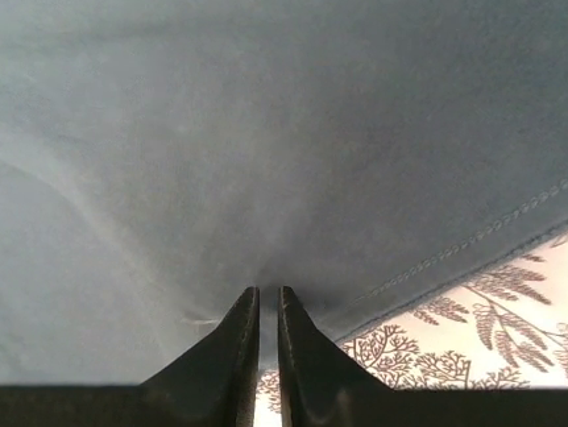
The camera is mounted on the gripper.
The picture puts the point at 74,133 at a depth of 6 inches.
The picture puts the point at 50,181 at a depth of 7 inches.
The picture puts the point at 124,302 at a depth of 7 inches.
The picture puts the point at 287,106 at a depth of 5 inches.
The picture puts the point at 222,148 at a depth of 5 inches.
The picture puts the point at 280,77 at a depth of 5 inches.
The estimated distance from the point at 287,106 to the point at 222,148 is 1 inch.
